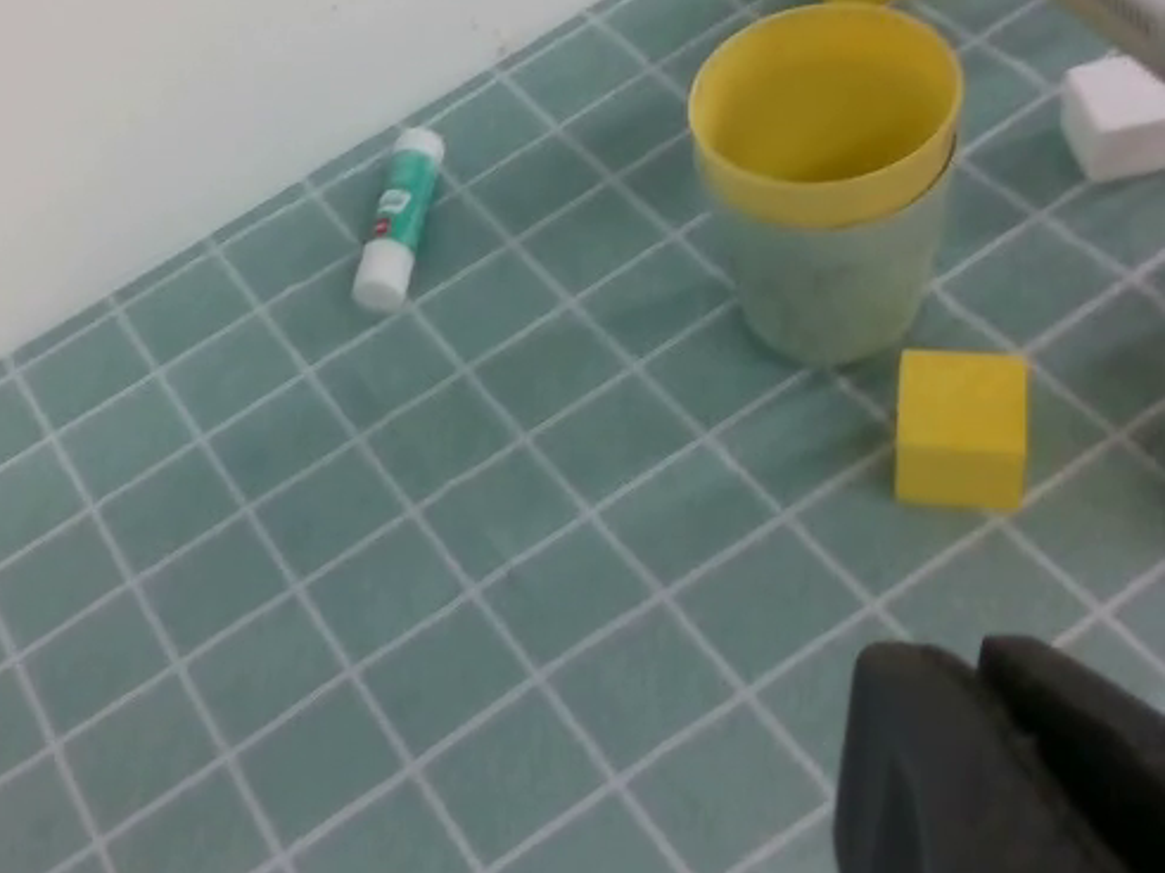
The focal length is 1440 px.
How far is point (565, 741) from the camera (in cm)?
44.3
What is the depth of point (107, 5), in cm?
52.9
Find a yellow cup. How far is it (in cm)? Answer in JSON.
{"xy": [824, 110], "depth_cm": 47.0}
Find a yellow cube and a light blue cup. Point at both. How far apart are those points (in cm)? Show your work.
Yellow cube: pixel (962, 402), depth ≈ 43.7 cm
Light blue cup: pixel (824, 295), depth ≈ 45.3 cm
Offset in the image plane ≈ 4.9 cm
Depth offset = 45.3 - 43.7 = 1.6 cm
Distance = √(offset in the image plane² + depth offset²) = √(4.9² + 1.6²) = 5.2 cm
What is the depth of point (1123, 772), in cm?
9.2
